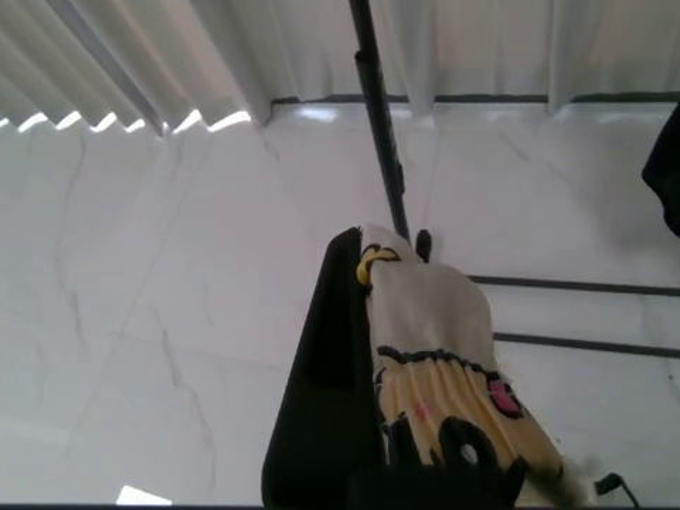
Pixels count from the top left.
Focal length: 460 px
Estimate the distance between the camera and the spot at x=310, y=213. No need to be exact. Reply in plain English.
=> Looks like 54 in.
From the camera's point of view, is the spot at x=669, y=221 or the spot at x=568, y=301 farther away? Reply in plain English.
=> The spot at x=568, y=301 sits farther back.
Quick check: how far is the spot at x=310, y=213 from the spot at x=172, y=391? No need to be exact. Reply in plain English.
=> Around 24 in.
In three-dimensional space, how far apart are the spot at x=499, y=320 and the spot at x=92, y=128? No need to be exact. Reply in plain English.
=> Best guess: 64 in.
